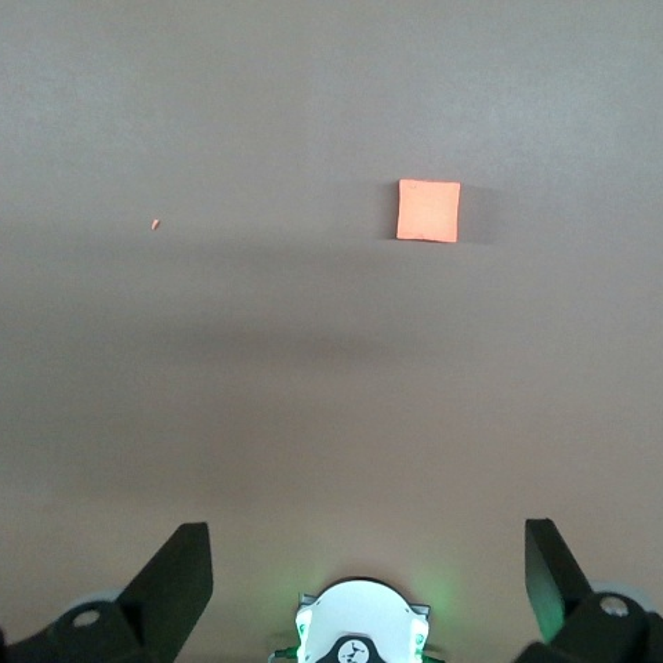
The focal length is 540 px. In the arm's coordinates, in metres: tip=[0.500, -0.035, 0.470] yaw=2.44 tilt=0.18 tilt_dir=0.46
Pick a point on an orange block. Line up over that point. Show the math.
Orange block: at (428, 210)
Spot straight below the gripper: (418, 272)
Error right in the image ≈ 0.013 m
Error up in the image ≈ 0.073 m
Image right, in the arm's axes = (cos(yaw), sin(yaw)) = (cos(2.44), sin(2.44)) = (-0.764, 0.645)
Image up, in the arm's axes = (-sin(yaw), cos(yaw)) = (-0.645, -0.764)
Move = error right × image right + error up × image up = 0.013 × (-0.764, 0.645) + 0.073 × (-0.645, -0.764) = (-0.057, -0.047) m
New position = tip + move = (0.500, -0.035) + (-0.057, -0.047) = (0.443, -0.082) m
Distance to move = √((-0.057)² + (-0.047)²) = 0.074 m
Already lined up (within 0.02 m)? 0.074 ≥ 0.02, so no
